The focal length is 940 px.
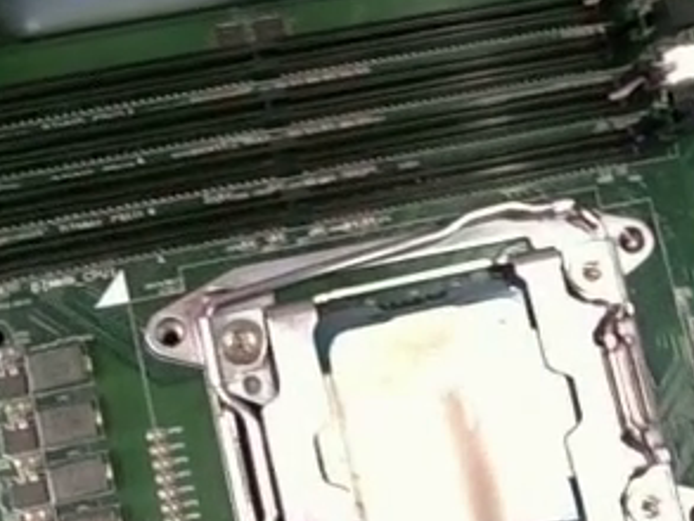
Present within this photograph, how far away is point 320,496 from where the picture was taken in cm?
16.9

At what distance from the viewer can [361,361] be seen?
17.4 cm

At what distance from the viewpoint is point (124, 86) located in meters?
0.181

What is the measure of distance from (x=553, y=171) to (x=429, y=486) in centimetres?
6.8

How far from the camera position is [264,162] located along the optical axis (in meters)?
0.184

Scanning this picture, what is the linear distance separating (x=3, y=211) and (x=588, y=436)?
11.8 centimetres

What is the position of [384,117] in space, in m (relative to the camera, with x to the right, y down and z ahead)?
(0.007, -0.028, 0.191)

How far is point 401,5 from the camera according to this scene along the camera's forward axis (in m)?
0.197

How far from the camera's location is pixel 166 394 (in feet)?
0.571

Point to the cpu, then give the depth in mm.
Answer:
(453, 427), 174 mm

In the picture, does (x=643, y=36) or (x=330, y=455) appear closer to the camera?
(x=330, y=455)

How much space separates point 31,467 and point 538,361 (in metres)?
0.097

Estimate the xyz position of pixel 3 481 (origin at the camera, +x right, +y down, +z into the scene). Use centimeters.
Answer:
(-6.3, 4.1, 16.6)

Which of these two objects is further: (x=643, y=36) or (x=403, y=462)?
(x=643, y=36)

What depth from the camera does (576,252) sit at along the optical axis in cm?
18.8

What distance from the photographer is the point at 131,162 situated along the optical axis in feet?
0.595
